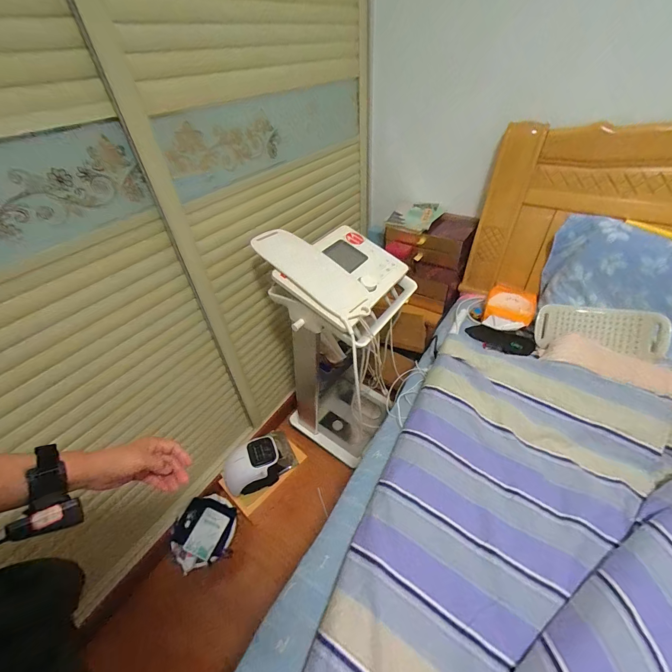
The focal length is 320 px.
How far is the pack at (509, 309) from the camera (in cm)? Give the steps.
Edges: (484, 308), (536, 307)
True size ≈ 18.5 cm
Size in the image = sqrt((536 - 484)^2 + (308 - 307)^2) = 52 px
Distance from the camera = focal length * true size / size in the image = 320 * 18.5 / 52 = 113.8 cm
